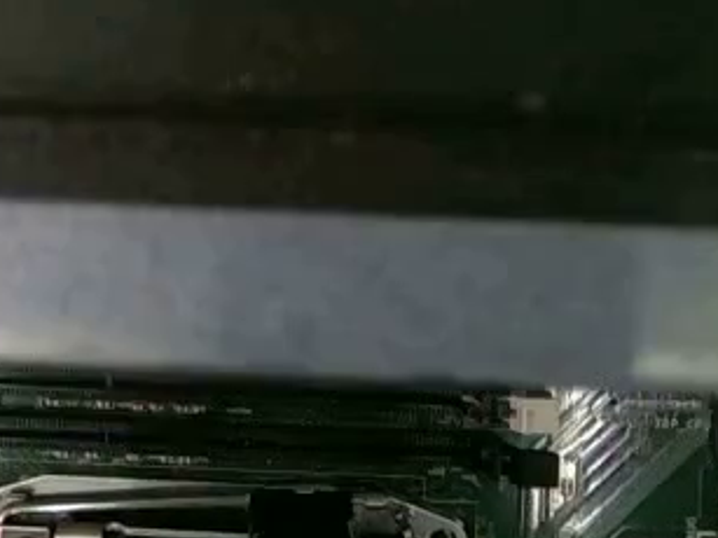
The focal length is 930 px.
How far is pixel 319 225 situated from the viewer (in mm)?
38

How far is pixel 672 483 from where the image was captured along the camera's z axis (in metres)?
0.20

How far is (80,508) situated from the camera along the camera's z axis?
181 mm

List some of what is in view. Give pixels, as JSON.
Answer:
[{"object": "case wall", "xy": [249, 26]}]

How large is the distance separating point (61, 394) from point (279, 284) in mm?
154

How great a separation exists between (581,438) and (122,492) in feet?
0.30

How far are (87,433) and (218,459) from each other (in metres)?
0.03

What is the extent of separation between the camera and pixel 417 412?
0.19 metres

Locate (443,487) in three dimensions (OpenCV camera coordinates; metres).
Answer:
(0.016, 0.043, 0.192)

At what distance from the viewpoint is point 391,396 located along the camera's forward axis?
18.8 cm

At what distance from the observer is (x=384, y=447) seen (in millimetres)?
189

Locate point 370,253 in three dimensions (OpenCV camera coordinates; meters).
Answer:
(0.000, -0.001, 0.038)

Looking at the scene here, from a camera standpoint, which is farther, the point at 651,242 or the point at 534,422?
the point at 534,422

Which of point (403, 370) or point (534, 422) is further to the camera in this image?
point (534, 422)

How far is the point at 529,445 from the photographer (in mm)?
187

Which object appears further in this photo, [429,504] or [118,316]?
[429,504]

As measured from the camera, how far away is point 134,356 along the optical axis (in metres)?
0.04
